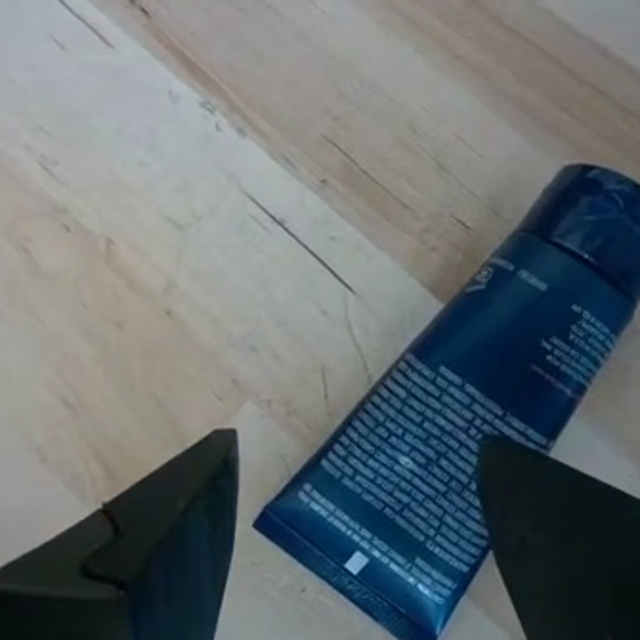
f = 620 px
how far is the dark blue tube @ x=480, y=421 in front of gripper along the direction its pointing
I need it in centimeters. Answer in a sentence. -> The gripper's remaining advance to be level with the dark blue tube @ x=480, y=421 is 2.3 cm.
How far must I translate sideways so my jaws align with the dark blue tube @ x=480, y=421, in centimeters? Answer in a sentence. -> In the left-right direction, the dark blue tube @ x=480, y=421 is displaced from the claw by 2.8 cm right.
